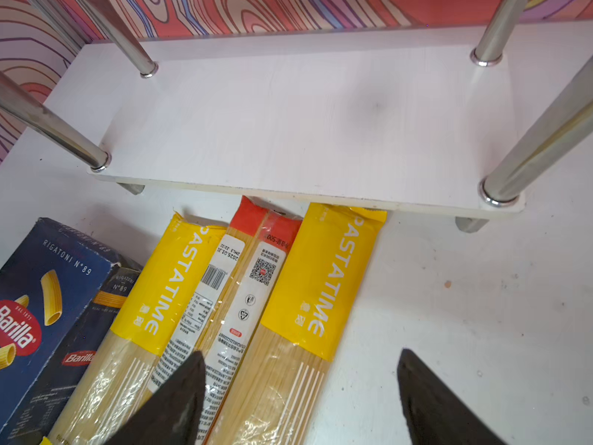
Report the point-to-point distance between the point at (42, 309) and the point at (274, 320). Report lengths in centimeters. No need to be exact. Digits only. Answer: 25
What's the range from the camera to the point at (456, 335) in centimeters? No need to be exact. Digits only. Answer: 24
The point at (182, 238) closer than the point at (274, 320)? (yes/no) Answer: No.
what is distance of the point at (42, 309) to the camera
Report lengths in centimeters. No need to be exact. Digits only. Answer: 26
Let me know the depth of the point at (397, 188). Report lengths in centimeters. No need to be exact. Digits only. Answer: 24
Depth of the point at (20, 97) from the viewer in centimeters? No need to be exact. Digits only. Answer: 24
